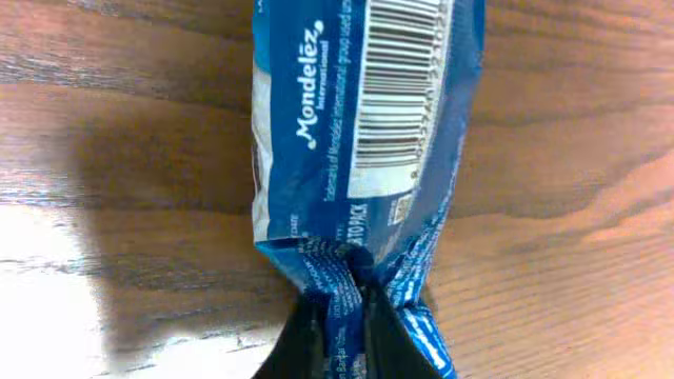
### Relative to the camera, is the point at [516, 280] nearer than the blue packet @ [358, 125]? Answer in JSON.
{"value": false}

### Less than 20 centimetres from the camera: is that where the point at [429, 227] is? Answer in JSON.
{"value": true}

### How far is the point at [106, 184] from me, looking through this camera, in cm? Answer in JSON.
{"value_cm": 7.3}

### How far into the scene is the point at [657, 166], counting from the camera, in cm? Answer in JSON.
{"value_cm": 16.1}

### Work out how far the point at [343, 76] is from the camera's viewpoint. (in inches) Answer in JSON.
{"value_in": 2.4}

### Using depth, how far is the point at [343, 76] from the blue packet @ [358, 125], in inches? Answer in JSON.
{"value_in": 0.4}

